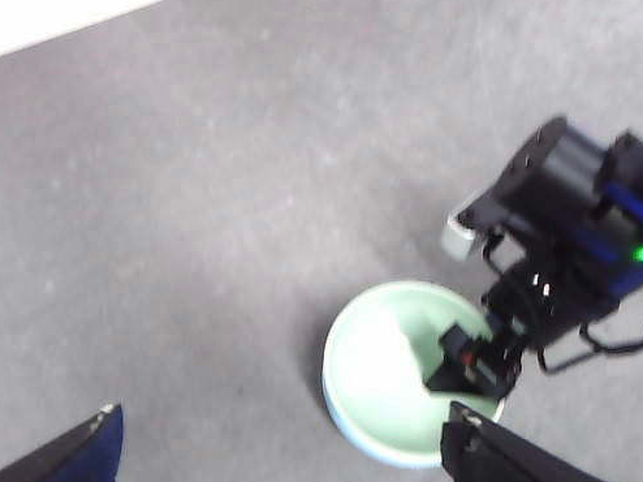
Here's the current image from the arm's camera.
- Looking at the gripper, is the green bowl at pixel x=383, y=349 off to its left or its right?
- Right.
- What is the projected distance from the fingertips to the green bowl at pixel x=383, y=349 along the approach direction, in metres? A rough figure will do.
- 0.37 m.
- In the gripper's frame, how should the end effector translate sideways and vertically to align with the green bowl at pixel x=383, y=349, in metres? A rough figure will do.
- 0.09 m to the right and 0.15 m down.
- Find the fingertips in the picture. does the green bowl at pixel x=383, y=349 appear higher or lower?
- Higher.
